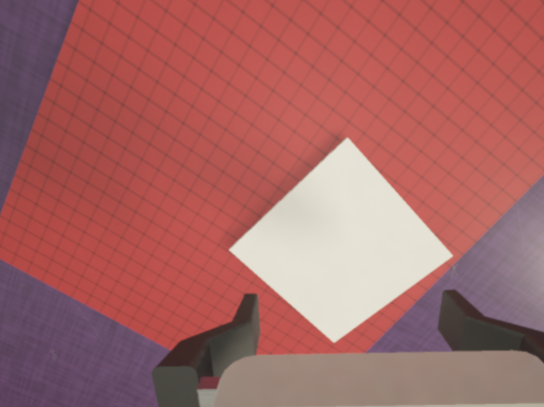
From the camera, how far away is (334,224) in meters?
0.18

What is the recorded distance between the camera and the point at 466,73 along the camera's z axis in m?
0.16

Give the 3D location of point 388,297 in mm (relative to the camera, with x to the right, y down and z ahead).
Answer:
(76, 61, 195)

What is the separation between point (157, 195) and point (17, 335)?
166mm

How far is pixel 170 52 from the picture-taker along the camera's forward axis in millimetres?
174

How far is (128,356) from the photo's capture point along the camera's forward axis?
24.0 cm

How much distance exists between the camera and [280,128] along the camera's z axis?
0.18 m

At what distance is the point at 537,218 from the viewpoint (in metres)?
0.18

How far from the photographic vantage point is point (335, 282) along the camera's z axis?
0.642 feet

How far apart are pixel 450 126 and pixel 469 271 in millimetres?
94

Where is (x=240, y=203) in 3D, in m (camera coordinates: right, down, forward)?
(-0.018, 0.001, 0.193)

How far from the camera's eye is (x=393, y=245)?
0.605 ft

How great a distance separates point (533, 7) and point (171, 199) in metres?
0.21

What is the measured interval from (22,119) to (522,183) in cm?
28.8
